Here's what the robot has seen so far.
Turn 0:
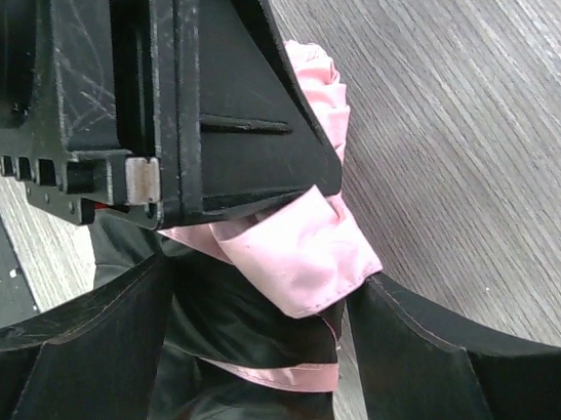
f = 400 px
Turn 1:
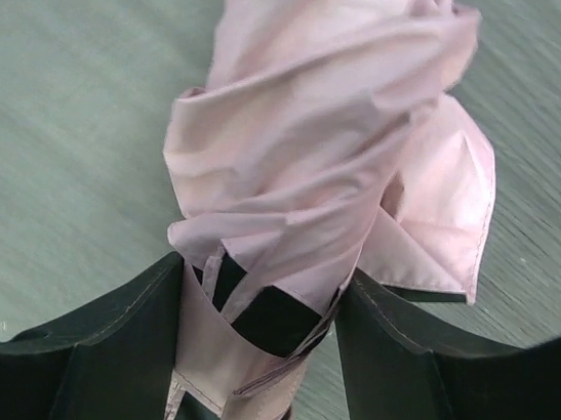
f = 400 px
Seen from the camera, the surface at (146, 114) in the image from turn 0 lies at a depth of 8.0 cm.
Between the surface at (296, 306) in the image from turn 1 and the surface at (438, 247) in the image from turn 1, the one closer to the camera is the surface at (296, 306) in the image from turn 1.
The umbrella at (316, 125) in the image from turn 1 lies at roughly 11.2 cm from the camera.
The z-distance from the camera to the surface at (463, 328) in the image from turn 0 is 8.1 cm.
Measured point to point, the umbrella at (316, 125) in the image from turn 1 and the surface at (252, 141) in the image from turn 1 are 1.9 cm apart.
